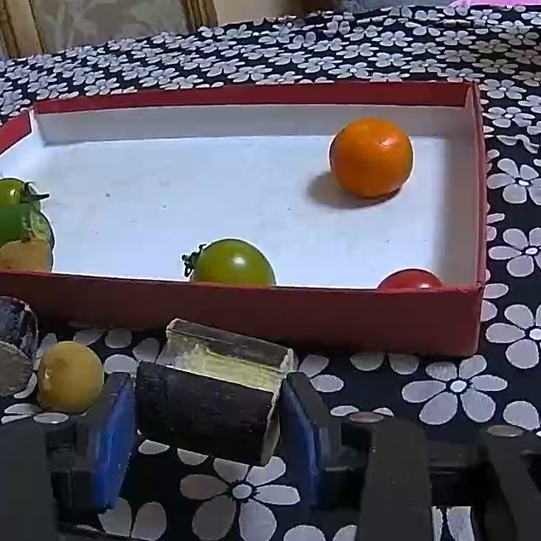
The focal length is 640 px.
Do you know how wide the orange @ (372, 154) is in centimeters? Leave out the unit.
4.2

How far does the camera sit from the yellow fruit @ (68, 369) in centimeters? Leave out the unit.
23.2

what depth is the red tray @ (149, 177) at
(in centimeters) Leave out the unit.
38.8

